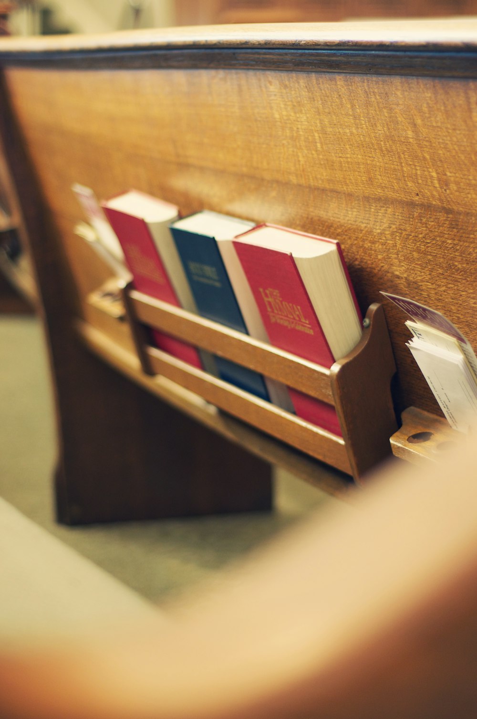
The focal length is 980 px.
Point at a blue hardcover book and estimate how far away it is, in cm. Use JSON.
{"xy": [215, 283], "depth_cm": 109.3}
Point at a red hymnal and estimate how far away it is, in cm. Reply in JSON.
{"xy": [302, 302], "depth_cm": 96.1}
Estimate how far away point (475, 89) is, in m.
0.811
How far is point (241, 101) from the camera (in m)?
1.040
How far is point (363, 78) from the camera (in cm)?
88.5
